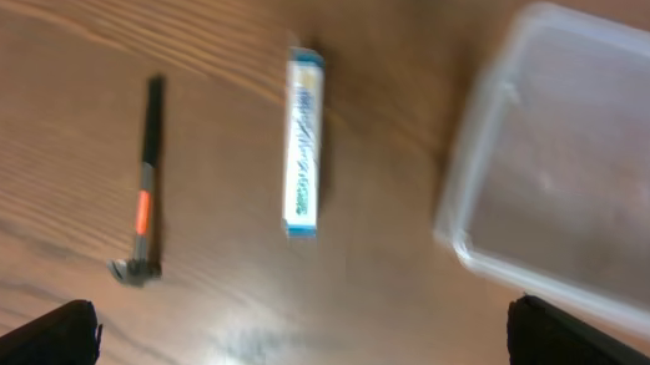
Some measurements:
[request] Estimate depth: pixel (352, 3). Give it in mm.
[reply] 381 mm from the camera.
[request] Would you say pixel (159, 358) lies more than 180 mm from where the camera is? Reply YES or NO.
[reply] YES.
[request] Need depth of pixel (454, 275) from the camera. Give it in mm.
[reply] It's roughly 364 mm from the lens.
